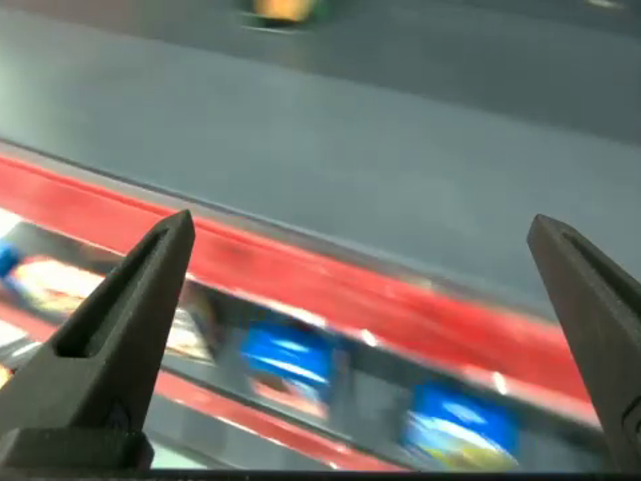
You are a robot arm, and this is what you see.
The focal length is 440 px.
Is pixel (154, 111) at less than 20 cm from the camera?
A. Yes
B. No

B

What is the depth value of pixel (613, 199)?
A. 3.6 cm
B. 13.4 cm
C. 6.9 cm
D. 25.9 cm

D

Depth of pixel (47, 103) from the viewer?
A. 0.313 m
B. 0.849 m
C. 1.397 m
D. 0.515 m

A

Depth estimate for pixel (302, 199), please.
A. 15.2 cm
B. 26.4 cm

B

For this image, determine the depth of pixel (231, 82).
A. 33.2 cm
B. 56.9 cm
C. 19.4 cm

A

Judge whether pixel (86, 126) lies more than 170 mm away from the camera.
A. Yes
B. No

A

